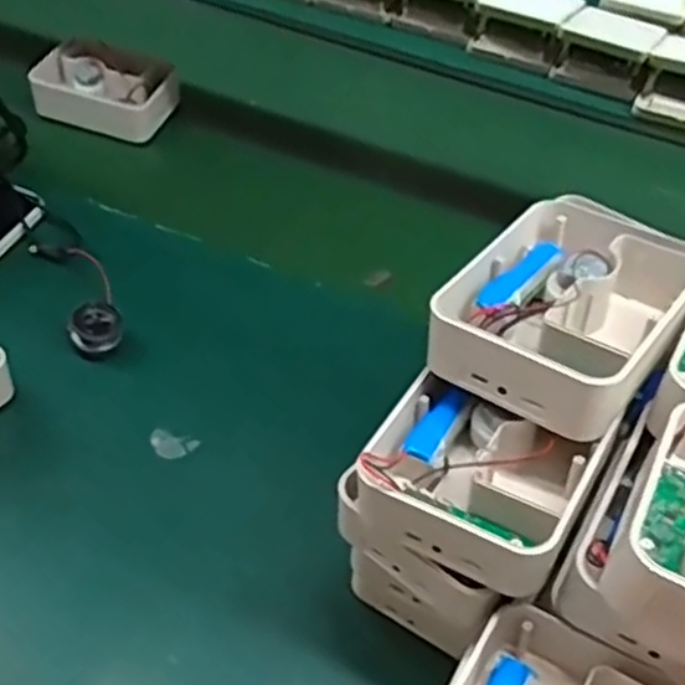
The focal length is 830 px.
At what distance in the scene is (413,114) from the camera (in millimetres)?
1146

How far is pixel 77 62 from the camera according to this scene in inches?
33.72

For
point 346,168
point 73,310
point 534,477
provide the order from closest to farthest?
1. point 534,477
2. point 73,310
3. point 346,168

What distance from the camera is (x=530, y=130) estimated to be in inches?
43.01

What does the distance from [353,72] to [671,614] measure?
0.935 metres

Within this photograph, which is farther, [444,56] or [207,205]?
[444,56]

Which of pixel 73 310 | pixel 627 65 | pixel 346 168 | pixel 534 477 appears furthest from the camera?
pixel 627 65

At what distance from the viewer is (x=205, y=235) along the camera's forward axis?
0.736m

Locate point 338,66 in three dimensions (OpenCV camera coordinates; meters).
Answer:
(-0.007, -0.372, 1.157)

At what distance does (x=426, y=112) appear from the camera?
1.138 m

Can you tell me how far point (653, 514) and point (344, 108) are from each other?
921 millimetres

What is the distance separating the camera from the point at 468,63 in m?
1.024

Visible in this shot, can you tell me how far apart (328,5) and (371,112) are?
0.155 metres

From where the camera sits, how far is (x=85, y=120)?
85.3 centimetres

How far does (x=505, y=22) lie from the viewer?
3.306ft

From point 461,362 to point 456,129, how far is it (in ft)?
2.571

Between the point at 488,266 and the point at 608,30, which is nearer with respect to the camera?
the point at 488,266

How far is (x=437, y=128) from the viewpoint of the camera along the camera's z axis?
1.141m

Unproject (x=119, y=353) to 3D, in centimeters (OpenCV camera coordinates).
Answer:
(-17.0, 0.8, 62.4)

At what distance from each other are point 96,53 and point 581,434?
0.668 metres

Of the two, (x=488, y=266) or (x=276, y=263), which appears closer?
(x=488, y=266)

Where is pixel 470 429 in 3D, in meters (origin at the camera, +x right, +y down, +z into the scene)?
(0.067, 0.047, 0.436)

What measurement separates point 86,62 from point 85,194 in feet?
0.536
